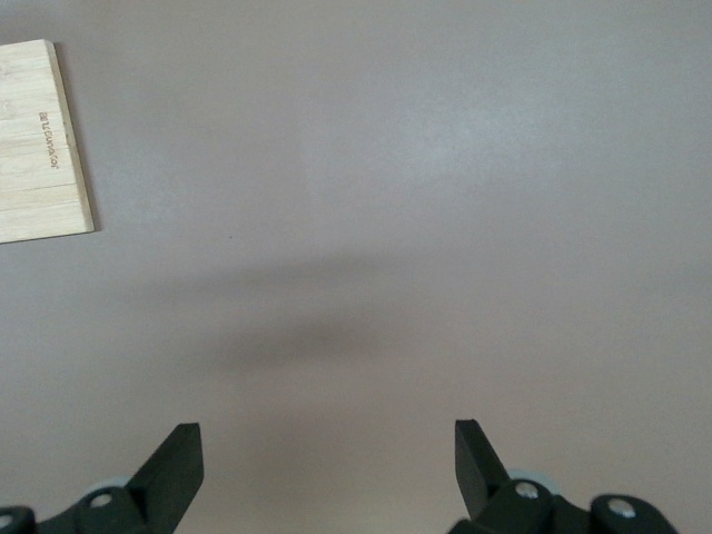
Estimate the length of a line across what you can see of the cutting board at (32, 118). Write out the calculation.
Physical size ≈ 23.7 cm
Edges: (24, 43), (47, 236)
Size in pixels = sqrt((47 - 24)^2 + (236 - 43)^2) = 194 px
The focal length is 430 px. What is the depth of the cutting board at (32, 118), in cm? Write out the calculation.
Depth = focal length * physical size / size in pixels = 430 * 23.7 / 194 = 52.5 cm
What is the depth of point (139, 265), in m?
0.579
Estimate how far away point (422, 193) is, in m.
0.533
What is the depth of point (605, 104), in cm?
49.8
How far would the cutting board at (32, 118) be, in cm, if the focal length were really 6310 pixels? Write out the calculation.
Depth = focal length * physical size / size in pixels = 6310 * 23.7 / 194 = 770.9 cm
